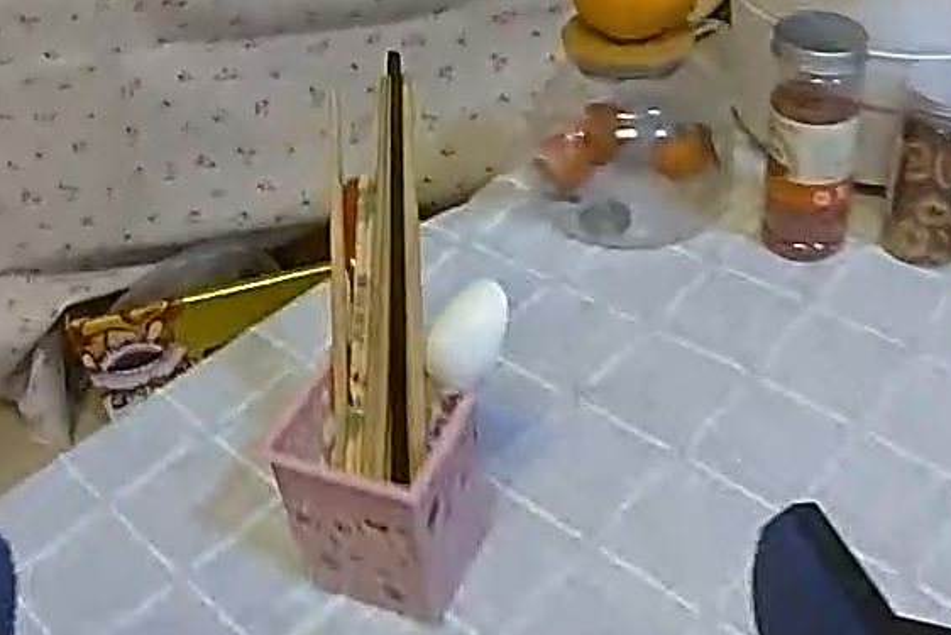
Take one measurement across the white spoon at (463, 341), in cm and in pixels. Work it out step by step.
True size ≈ 4.9 cm
Opposite edges: (431, 380), (505, 292)
Size in pixels = √((505 - 431)² + (380 - 292)²) = 115 px
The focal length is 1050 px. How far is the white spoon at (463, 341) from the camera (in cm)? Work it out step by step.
Depth = focal length × true size / size in pixels = 1050 × 4.9 / 115 = 44.7 cm
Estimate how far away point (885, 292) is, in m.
0.589
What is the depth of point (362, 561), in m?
0.455
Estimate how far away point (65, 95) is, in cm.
82.1
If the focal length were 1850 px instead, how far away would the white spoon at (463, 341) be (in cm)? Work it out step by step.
Depth = focal length × true size / size in pixels = 1850 × 4.9 / 115 = 78.8 cm
